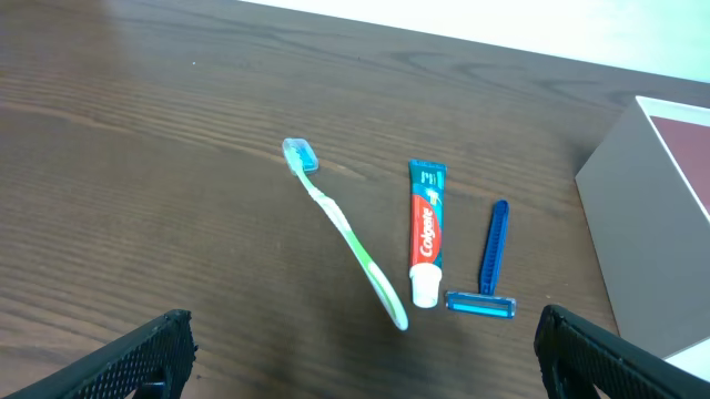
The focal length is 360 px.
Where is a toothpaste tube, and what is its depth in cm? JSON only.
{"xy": [427, 172], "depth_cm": 31.7}
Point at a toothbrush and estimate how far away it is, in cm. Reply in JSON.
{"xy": [300, 154], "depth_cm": 31.8}
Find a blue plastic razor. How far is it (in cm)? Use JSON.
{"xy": [482, 304], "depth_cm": 24.2}
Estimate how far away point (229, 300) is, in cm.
23.3
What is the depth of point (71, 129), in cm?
32.9
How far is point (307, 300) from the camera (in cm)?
23.8
